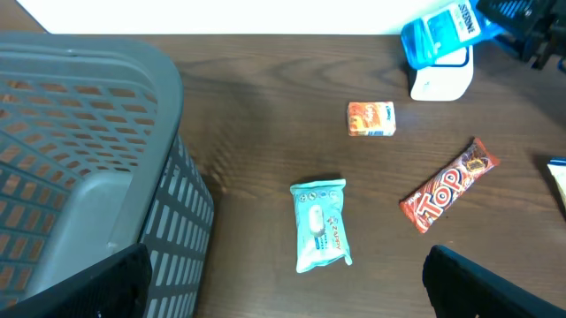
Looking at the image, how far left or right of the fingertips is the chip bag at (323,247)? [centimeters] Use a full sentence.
Measured sideways from the fingers, the position of the chip bag at (323,247) is 5.3 centimeters right.
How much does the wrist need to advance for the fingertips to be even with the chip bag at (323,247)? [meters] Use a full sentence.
The forward distance from the fingertips along the gripper's pointing direction to the chip bag at (323,247) is 0.228 meters.
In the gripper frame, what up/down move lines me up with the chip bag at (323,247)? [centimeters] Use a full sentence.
The gripper's vertical error to the chip bag at (323,247), expressed in its own frame, is 20.9 centimeters down.
